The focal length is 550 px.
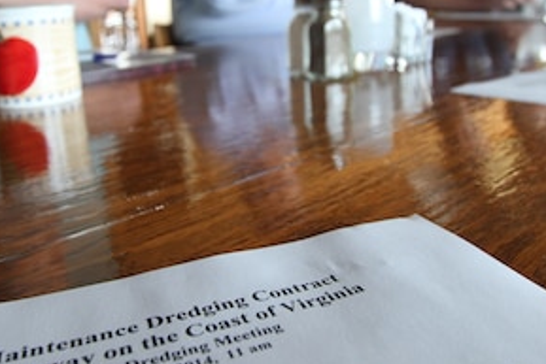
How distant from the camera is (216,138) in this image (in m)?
0.40

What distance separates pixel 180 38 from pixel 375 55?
45.3 inches

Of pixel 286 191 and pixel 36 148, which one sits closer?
pixel 286 191

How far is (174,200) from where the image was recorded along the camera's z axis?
29 cm

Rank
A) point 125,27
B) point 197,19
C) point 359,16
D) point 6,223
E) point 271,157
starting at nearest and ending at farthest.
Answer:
point 6,223 < point 271,157 < point 359,16 < point 197,19 < point 125,27

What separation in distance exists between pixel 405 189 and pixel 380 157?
0.18ft

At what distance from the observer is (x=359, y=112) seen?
1.49 feet

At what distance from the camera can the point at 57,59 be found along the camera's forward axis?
0.51 meters

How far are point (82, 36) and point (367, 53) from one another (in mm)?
906

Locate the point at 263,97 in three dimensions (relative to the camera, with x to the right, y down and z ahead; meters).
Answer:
(-0.01, -0.09, 0.53)

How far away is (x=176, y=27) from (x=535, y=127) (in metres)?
1.44

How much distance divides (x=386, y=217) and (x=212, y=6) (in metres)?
1.32

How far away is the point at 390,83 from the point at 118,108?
0.28m

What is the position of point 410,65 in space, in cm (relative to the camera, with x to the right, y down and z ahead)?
(17, -15, 67)

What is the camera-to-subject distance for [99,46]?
2.33 metres

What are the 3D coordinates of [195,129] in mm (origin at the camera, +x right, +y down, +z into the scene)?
(-62, -43, 432)

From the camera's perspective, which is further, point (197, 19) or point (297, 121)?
point (197, 19)

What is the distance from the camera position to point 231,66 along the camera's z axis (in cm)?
75

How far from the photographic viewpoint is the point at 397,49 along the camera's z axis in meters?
0.65

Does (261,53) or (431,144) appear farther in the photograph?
(261,53)

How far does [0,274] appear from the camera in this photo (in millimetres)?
217

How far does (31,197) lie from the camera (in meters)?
0.30

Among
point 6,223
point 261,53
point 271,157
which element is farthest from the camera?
point 261,53
